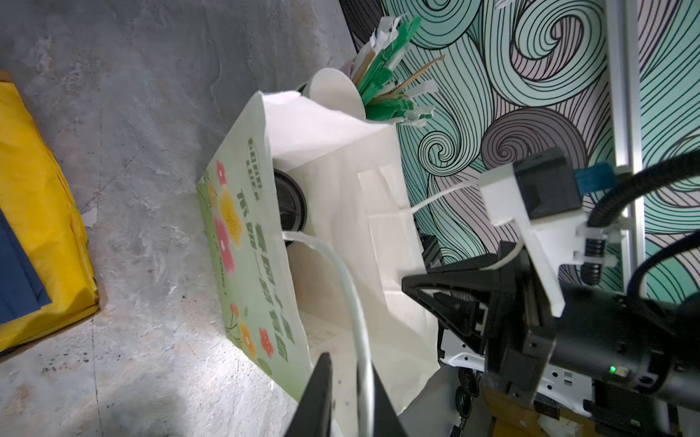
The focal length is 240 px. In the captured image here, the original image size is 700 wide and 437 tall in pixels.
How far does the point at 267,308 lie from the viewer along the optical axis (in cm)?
16.8

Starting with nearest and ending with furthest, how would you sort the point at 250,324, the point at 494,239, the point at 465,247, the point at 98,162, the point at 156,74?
the point at 250,324 < the point at 98,162 < the point at 156,74 < the point at 494,239 < the point at 465,247

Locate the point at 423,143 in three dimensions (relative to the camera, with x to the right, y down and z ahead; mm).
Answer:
(208, -203, 656)

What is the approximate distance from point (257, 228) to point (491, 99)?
0.574 m

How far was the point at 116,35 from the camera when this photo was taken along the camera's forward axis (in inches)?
11.49

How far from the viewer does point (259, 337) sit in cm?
20.0

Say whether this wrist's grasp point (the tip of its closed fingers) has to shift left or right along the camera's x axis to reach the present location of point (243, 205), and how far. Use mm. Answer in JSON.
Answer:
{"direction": "left", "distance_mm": 68}

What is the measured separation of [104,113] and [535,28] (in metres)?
0.661

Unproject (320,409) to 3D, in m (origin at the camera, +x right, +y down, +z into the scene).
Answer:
(-0.007, 0.047, 0.066)

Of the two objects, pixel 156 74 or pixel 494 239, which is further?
pixel 494 239

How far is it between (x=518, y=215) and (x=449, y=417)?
0.852 m

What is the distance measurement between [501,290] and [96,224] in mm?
396

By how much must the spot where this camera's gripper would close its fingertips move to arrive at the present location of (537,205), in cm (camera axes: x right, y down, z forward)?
(11.2, -6.1, 4.8)

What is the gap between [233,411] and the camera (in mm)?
351

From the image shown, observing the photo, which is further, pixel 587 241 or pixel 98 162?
pixel 98 162

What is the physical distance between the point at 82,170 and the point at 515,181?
40.4 cm

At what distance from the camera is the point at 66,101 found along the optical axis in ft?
0.856

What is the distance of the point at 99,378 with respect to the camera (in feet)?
0.868

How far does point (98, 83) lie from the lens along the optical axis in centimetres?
27.9

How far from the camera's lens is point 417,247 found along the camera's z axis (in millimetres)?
235

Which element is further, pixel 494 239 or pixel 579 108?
pixel 494 239

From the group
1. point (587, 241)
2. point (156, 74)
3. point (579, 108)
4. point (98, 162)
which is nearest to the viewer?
point (587, 241)

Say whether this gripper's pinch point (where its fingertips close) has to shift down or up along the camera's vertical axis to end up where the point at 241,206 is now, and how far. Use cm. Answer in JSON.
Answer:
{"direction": "up", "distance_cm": 6.3}

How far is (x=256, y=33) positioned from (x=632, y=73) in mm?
589

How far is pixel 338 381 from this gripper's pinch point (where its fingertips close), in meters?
0.116

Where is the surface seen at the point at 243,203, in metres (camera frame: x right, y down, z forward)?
(-0.069, -0.014, 0.166)

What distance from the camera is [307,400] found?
0.069 meters
